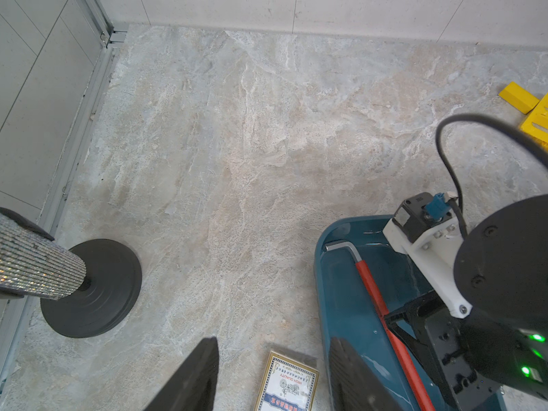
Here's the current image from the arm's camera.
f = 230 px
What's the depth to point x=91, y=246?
About 29.0 centimeters.
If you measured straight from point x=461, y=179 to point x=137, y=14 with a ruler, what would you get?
Looks like 67.3 centimeters.
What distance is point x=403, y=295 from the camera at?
The depth is 30.0 centimeters.
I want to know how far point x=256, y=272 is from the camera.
I'd say 30.5 centimeters.
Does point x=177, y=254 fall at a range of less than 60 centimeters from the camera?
Yes
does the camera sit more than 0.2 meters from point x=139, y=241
Yes
